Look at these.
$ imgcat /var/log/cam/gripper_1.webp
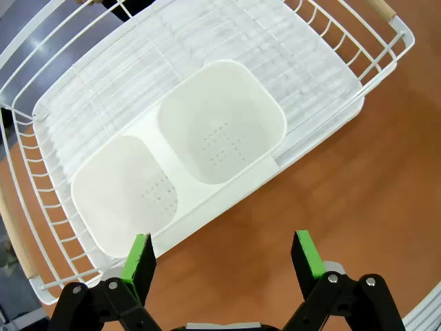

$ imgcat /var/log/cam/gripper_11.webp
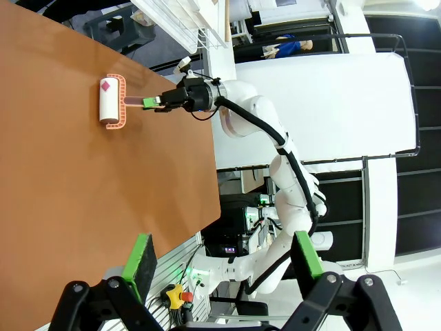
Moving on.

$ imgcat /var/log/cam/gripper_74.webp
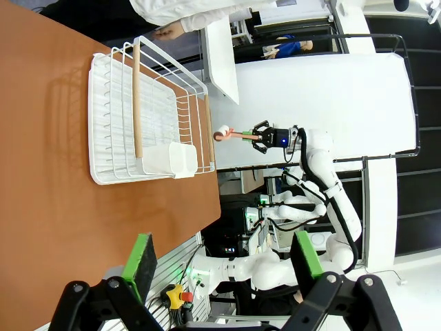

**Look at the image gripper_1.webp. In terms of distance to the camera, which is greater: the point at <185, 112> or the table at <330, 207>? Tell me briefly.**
The table at <330, 207>, by depth.

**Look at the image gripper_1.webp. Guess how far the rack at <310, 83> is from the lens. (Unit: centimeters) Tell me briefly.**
Depth: 29.1 cm.

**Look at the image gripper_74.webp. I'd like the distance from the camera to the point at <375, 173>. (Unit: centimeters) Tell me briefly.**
Depth: 284.7 cm.

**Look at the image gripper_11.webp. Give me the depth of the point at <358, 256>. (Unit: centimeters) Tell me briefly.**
316.4 cm or so.

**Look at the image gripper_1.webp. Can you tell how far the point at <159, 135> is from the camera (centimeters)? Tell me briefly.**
The depth is 15.6 cm.

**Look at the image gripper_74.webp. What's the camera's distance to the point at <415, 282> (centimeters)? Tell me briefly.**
234.2 cm, roughly.

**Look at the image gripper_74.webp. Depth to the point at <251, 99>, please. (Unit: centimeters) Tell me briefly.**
Looks like 192.5 cm.

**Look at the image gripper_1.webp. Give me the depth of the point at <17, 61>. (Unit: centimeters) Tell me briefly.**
118.3 cm from the camera.

